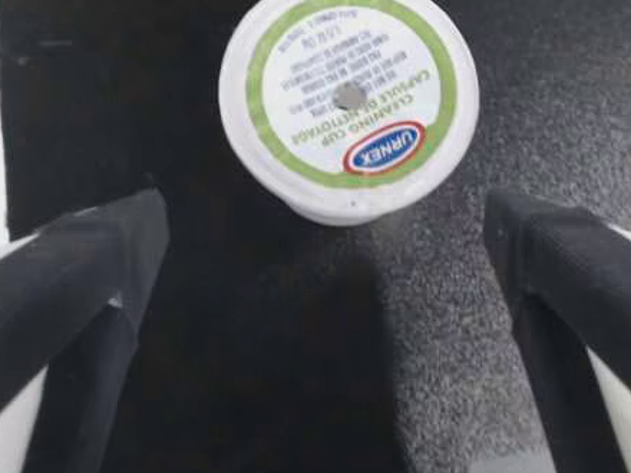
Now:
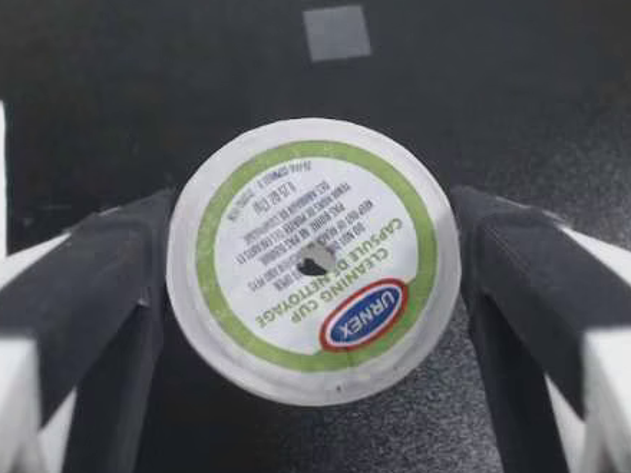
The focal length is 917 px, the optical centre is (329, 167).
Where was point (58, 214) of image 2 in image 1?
[58, 51]
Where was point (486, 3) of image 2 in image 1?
out of view
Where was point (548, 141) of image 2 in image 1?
out of view
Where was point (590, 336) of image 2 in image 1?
on the gripper
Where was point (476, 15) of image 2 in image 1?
out of view
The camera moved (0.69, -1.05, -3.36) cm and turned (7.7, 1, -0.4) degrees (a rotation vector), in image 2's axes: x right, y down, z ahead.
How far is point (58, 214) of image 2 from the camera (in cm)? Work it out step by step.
Same point in image 1: (58, 51)
Lens distortion: small
Without the rotation = (58, 51) rotated by (-7.7, -1, 0.4) degrees = (43, 173)
Parallax in y = 173 − 214 = -41 px
Pixels from centre = 173 − 167 = 6 px
Depth = (focal length × move down − pixels from centre × move ahead) / parallax = (917 × (-1.05) − 6 × (-3.36)) / (-41) = (-962.85 − (-20.16)) / (-41) = -942.69 / (-41) = 23.0 cm
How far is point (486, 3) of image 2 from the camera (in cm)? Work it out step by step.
Same point in image 1: out of view, so can't triangulate
Depth by eye ≈ 25.5 cm
